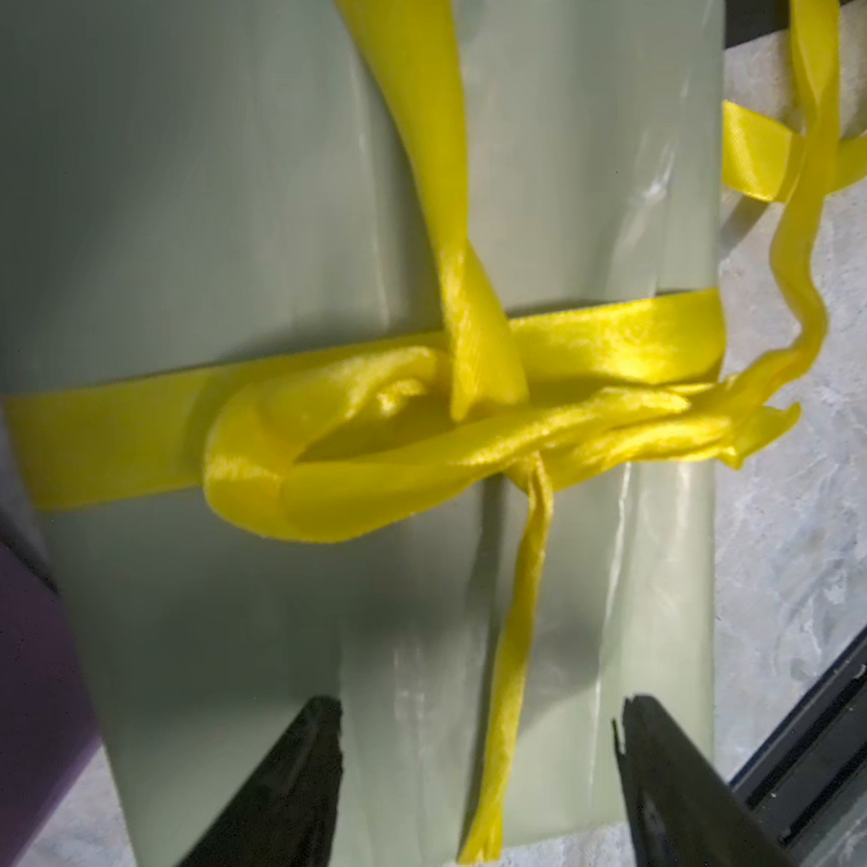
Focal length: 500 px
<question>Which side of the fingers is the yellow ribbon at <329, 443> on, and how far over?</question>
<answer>Probably 2.6 centimeters left.</answer>
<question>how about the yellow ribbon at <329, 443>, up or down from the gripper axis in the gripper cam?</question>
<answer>The gripper should go up.</answer>
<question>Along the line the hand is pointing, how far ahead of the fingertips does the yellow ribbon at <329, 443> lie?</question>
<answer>About 1.4 centimeters.</answer>
